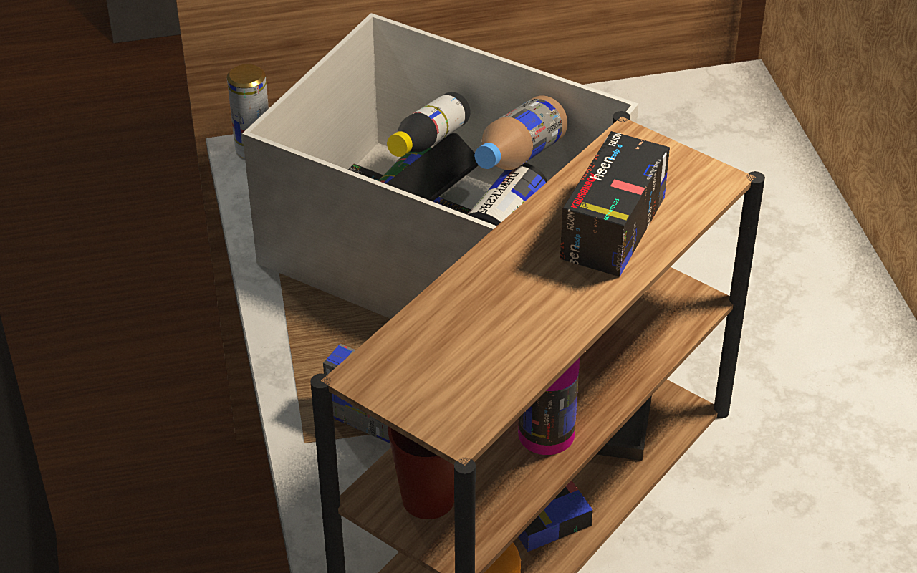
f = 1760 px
What is the depth value of the spot at pixel (582, 148)?
a) 3.7 ft
b) 7.6 ft
b) 7.6 ft
the depth at the box at (614, 203)?
a) 5.7 ft
b) 11.3 ft
a) 5.7 ft
What's the depth of the can at (246, 99) in this frame?
a) 0.8 ft
b) 7.9 ft
c) 3.7 ft
d) 1.7 ft
b) 7.9 ft
Which one is closer to the lens, the spot at pixel (178, 238) or the bottle at (430, 124), in this image?
a) the bottle at (430, 124)
b) the spot at pixel (178, 238)
a) the bottle at (430, 124)
Say the depth of the spot at pixel (306, 108).
a) 13.7 ft
b) 7.5 ft
c) 25.1 ft
d) 45.8 ft
b) 7.5 ft
Camera-to-spot at pixel (376, 289) range?
a) 5.0 ft
b) 7.3 ft
b) 7.3 ft
How far back is the spot at pixel (455, 194) relative to the spot at pixel (443, 542), as seen by the camera?
a) 3.9 ft
b) 6.9 ft
c) 2.2 ft
c) 2.2 ft
How far off is the spot at pixel (509, 109) from whoever took this picture?
a) 4.6 ft
b) 2.7 ft
c) 7.7 ft
d) 12.9 ft
c) 7.7 ft
